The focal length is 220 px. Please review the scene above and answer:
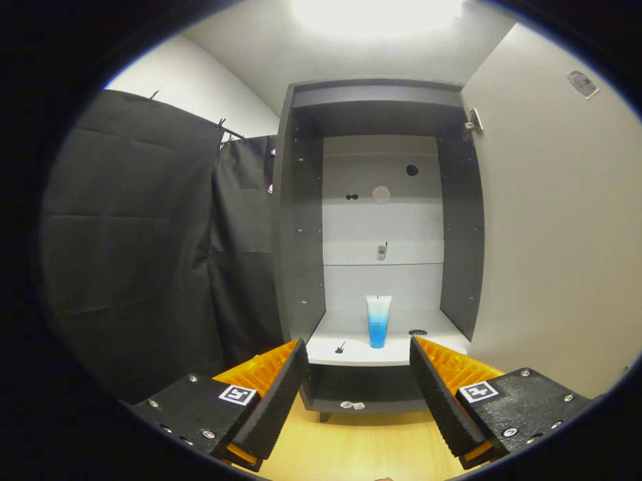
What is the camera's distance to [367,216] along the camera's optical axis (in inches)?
23.24

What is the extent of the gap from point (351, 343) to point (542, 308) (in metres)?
0.365

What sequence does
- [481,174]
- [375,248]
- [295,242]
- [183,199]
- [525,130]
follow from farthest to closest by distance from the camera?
[183,199], [375,248], [295,242], [481,174], [525,130]

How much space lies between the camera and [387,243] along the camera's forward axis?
1.887 ft

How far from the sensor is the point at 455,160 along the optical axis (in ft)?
1.337

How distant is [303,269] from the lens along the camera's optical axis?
0.435 meters

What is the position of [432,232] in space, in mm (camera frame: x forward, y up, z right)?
(547, 27, 304)

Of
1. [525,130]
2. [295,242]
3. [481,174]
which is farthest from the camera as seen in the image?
[295,242]

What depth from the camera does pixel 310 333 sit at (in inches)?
17.48

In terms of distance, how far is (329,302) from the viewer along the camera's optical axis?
0.610 meters

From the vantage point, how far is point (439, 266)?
54.0 centimetres

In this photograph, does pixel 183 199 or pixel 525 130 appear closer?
pixel 525 130

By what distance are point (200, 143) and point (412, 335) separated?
48.35 inches

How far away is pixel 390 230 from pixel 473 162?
0.310 meters

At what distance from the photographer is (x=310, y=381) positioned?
0.400 meters

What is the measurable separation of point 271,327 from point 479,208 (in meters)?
0.939

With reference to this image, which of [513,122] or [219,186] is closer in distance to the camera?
[513,122]

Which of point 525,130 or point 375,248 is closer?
point 525,130

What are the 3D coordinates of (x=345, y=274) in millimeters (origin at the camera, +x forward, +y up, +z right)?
(598, -107, 66)

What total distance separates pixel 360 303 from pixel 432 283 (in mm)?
215

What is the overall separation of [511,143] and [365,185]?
1.426ft

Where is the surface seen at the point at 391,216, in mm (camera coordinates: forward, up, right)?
(576, 79, 191)

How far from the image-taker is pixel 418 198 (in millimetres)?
560
